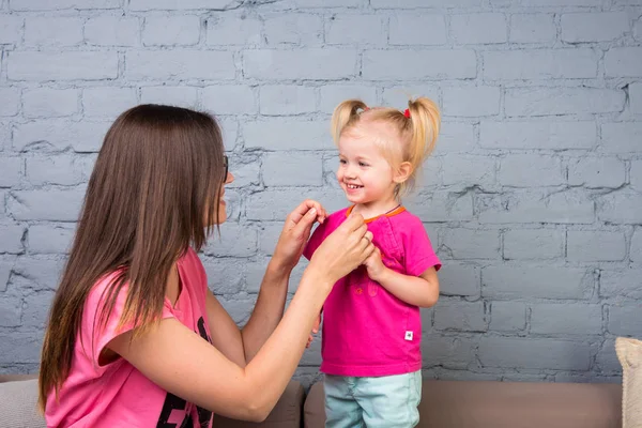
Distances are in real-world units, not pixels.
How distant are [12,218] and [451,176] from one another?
1.39 m

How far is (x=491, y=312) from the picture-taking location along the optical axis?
214 centimetres

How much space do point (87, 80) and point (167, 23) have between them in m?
0.31

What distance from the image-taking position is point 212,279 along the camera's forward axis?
2189 millimetres

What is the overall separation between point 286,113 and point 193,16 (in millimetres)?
422

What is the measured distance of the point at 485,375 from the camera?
85.5 inches

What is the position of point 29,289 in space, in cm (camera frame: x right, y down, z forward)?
(-94, 24, 221)

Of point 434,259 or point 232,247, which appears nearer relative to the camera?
point 434,259

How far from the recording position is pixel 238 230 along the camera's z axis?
2168 mm

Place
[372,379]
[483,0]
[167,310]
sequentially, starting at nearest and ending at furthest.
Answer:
[167,310]
[372,379]
[483,0]

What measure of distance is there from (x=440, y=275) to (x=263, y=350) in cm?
90

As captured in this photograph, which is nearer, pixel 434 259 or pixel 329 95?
pixel 434 259

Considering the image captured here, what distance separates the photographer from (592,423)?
1.80 metres

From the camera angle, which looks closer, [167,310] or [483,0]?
[167,310]

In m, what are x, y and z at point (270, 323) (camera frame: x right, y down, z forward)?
(-0.13, 0.28, 1.78)

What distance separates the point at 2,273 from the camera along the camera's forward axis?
2.21 m

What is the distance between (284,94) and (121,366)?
106 cm

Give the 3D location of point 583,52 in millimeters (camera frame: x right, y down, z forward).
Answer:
(795, -488, 2082)

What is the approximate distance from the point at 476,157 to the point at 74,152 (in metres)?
1.26

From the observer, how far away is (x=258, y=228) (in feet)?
7.09

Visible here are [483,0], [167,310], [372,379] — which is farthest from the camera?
[483,0]

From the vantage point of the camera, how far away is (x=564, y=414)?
1.81m

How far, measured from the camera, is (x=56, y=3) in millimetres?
2170
